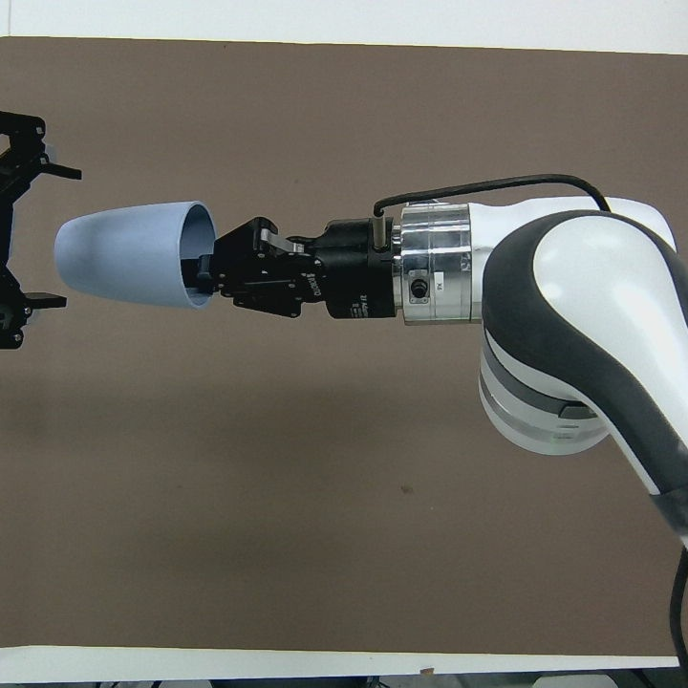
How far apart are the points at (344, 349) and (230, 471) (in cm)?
21.6
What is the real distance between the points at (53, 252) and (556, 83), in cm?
73.3
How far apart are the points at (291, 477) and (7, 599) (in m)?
0.387
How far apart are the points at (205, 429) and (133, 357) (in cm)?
13.3
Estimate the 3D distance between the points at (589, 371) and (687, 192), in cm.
72.3
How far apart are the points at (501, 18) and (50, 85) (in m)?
0.622
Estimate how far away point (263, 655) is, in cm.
81.7
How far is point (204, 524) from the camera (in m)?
0.838
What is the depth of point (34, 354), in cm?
84.8
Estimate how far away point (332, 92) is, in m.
0.882
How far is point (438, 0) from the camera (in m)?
0.891
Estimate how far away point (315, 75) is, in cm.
88.3
